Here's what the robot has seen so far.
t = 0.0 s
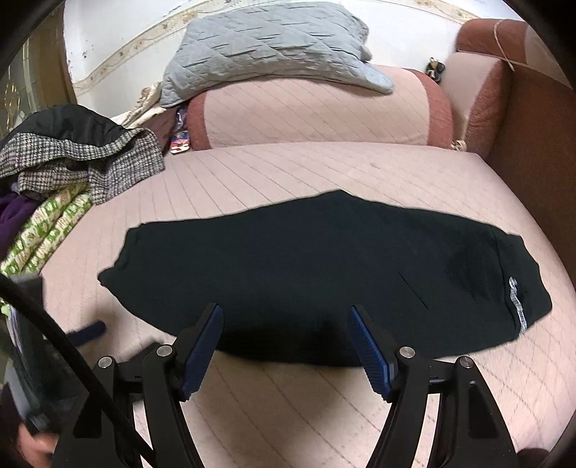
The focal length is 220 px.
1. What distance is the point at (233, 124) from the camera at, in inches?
Roughly 21.3 inches
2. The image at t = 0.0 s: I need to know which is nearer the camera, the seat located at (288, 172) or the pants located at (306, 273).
The pants
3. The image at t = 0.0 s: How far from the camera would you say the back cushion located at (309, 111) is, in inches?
Roughly 19.2 inches
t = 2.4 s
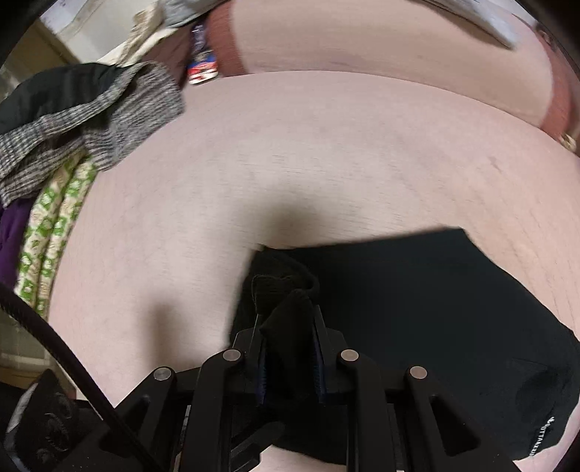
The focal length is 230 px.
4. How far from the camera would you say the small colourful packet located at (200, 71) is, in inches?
Roughly 15.0 inches
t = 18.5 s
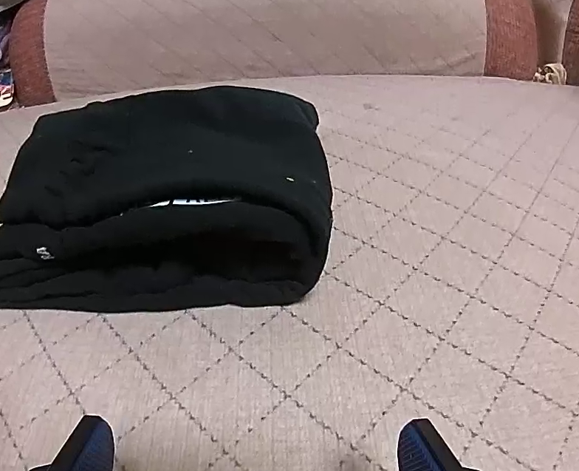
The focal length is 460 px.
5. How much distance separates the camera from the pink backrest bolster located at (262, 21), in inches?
Roughly 22.0 inches
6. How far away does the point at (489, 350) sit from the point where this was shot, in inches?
Roughly 7.3 inches
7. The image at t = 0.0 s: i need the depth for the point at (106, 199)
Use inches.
Roughly 17.7 inches
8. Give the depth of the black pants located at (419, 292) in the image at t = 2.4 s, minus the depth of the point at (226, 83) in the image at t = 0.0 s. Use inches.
-13.3 inches
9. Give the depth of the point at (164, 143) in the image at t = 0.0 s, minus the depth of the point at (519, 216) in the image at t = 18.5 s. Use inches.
10.7 inches
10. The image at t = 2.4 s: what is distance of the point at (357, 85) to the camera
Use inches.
Roughly 11.6 inches
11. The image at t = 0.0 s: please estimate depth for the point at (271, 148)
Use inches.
Roughly 19.9 inches
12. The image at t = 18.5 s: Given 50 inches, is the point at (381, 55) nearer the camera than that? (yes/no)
Yes
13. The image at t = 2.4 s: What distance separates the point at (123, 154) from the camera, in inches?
Roughly 14.1 inches
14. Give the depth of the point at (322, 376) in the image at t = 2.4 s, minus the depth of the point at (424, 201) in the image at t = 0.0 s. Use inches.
-8.9 inches
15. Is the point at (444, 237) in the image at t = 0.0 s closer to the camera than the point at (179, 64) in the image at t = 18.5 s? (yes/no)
Yes
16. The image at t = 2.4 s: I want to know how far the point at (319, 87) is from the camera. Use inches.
Roughly 12.0 inches
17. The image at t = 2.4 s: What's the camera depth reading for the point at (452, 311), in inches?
Roughly 5.8 inches
